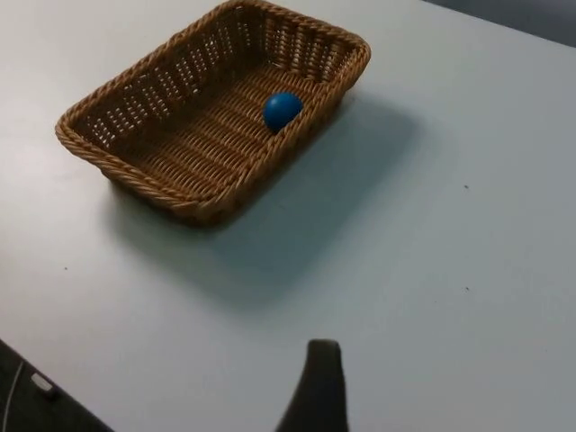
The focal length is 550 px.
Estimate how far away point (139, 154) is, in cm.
56.7
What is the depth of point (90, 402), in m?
0.409
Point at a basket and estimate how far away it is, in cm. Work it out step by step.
Position in the image: (217, 108)
Edge pixels: (165, 43), (283, 164)
Size in pixels = √((283 − 165)² + (164 − 43)²) = 169 px
Real size ≈ 18.6 cm
Depth = focal length × real size / size in pixels = 550 × 18.6 / 169 = 60.5 cm
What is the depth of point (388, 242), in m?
0.500
